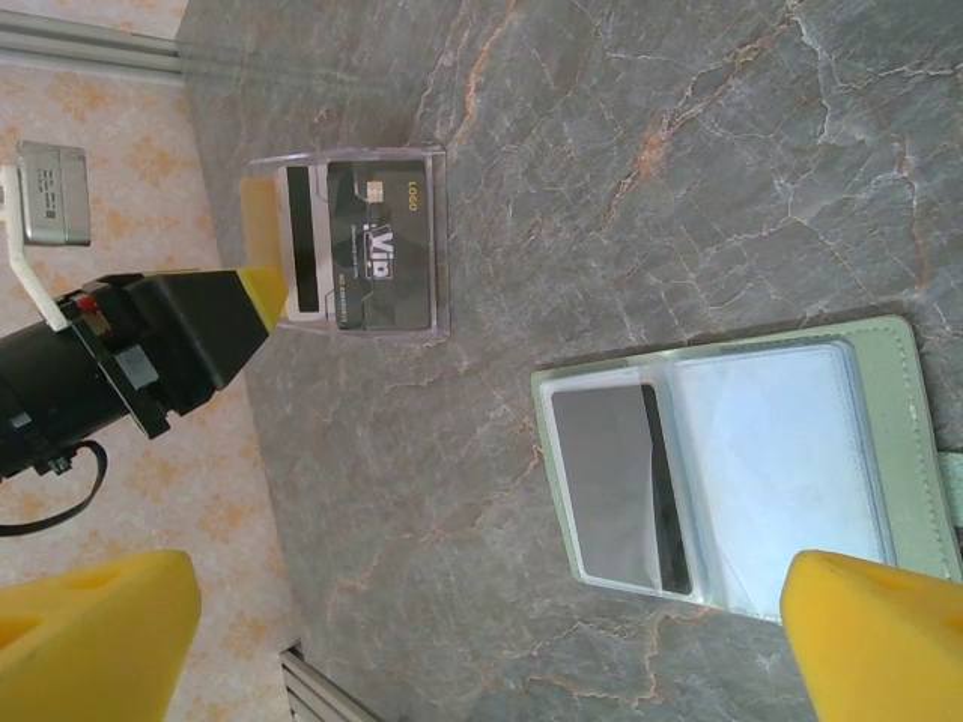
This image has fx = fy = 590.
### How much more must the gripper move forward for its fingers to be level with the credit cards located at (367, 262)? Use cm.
25.1 cm

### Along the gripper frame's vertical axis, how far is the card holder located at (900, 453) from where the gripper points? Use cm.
3.0 cm down

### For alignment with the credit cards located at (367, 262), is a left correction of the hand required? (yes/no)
yes

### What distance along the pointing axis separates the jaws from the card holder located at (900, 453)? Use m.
0.076 m

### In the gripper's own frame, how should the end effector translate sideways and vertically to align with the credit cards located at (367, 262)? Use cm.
6.8 cm left, 2.5 cm down

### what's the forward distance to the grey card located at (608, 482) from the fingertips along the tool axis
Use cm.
13.6 cm

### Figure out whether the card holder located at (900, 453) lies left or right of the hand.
right

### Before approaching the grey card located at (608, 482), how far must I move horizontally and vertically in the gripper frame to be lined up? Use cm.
5.2 cm right, 8.7 cm down

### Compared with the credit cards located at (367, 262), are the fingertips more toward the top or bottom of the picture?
bottom

